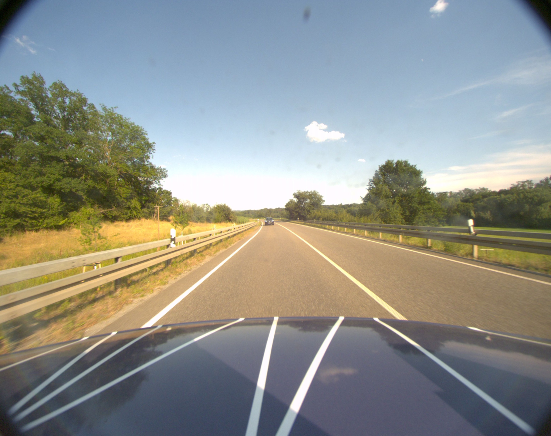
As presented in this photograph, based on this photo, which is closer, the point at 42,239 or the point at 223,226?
the point at 42,239

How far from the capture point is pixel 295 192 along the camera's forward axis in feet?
184

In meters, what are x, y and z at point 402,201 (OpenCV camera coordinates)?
(33.16, -4.87, 50.79)

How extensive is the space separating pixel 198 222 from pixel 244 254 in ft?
179

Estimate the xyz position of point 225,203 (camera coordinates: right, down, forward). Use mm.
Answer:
(-16533, -5423, 62627)

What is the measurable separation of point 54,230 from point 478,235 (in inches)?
1580

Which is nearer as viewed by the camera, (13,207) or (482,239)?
(482,239)

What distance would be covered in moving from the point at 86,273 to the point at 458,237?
10.9 m

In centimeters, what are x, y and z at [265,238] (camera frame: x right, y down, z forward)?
(-91, 145, 1533)

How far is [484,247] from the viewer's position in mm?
6151

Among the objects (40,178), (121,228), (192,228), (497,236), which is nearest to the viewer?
(497,236)

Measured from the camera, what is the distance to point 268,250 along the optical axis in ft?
32.0

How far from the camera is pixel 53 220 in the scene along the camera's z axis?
24.4m

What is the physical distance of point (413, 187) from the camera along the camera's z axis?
46905mm

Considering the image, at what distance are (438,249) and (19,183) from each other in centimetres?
4216

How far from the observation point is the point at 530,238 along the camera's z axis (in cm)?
523

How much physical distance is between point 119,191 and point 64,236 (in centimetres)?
1572

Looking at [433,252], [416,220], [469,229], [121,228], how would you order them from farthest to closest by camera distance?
[416,220], [121,228], [433,252], [469,229]

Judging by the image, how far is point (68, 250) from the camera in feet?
65.2

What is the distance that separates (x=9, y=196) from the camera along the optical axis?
2131 cm

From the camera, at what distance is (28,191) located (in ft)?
74.3

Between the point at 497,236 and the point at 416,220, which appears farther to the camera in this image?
the point at 416,220

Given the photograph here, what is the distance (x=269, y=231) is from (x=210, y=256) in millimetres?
14077
